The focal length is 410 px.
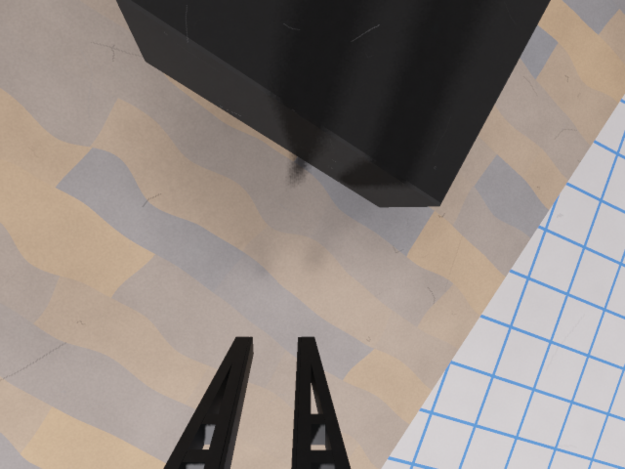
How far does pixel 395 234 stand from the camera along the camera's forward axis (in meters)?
0.158

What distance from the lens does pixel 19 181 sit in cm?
12.7

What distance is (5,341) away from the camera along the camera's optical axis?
0.129m

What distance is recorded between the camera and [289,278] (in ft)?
0.489

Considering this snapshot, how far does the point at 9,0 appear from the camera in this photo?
0.124 m

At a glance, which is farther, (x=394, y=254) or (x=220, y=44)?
(x=394, y=254)

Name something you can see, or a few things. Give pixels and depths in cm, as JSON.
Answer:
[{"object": "box", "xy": [348, 78], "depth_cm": 10.4}]

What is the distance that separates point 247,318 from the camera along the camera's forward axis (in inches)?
5.77

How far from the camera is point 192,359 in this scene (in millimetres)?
143

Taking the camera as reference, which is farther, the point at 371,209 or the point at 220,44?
the point at 371,209

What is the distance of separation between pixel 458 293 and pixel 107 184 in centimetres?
13.6

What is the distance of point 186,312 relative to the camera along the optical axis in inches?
5.57

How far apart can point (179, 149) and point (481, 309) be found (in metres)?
0.133

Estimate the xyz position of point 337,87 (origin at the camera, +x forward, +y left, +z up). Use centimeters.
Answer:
(10.3, -0.6, 3.7)

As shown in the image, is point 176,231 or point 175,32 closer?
point 175,32

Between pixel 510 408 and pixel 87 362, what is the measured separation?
0.168 meters

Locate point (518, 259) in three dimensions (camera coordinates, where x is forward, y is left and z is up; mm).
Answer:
(172, -87, -11)

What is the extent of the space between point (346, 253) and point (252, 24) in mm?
85
